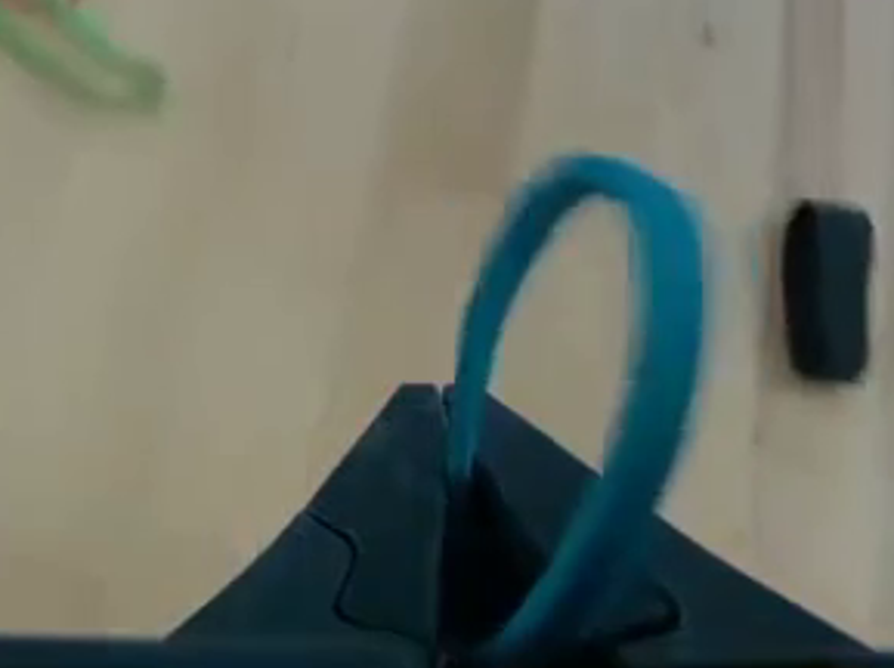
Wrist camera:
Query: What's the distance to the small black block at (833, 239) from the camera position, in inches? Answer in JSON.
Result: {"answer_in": 13.2}
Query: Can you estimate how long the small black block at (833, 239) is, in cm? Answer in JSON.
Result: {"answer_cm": 6.0}
